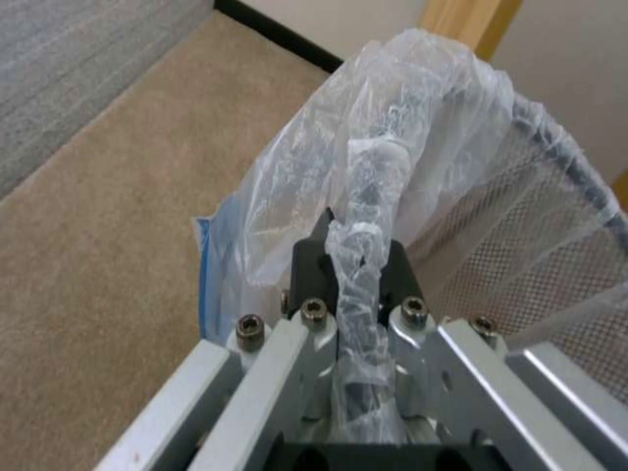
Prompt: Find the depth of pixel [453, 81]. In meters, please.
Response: Approximately 0.136 m.

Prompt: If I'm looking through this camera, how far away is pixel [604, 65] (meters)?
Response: Approximately 0.932 m.

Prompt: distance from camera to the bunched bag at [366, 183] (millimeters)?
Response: Approximately 115 mm.

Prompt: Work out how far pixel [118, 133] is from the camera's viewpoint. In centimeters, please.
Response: Approximately 59.5 cm.

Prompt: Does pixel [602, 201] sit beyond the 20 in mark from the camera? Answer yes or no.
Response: No.

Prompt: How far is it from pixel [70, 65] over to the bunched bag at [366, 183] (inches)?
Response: Approximately 31.1 in.

